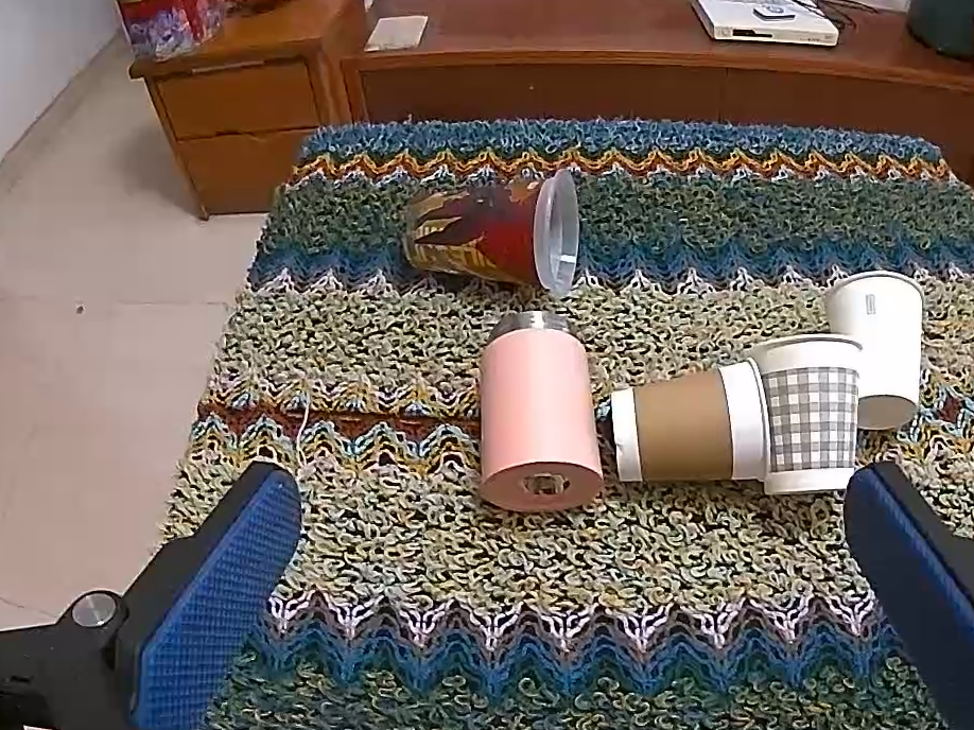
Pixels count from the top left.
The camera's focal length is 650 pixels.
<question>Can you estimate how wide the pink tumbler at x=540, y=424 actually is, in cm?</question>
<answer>6.1 centimetres</answer>
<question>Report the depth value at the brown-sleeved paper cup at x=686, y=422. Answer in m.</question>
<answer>0.338 metres</answer>
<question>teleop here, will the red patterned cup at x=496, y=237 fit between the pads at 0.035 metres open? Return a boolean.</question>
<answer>false</answer>
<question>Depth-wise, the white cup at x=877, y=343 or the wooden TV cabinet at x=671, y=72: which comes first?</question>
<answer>the white cup</answer>
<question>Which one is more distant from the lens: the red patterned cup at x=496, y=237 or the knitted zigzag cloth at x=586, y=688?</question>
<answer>the red patterned cup</answer>
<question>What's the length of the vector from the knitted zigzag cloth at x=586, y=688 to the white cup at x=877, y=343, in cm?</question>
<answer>26.3 centimetres</answer>
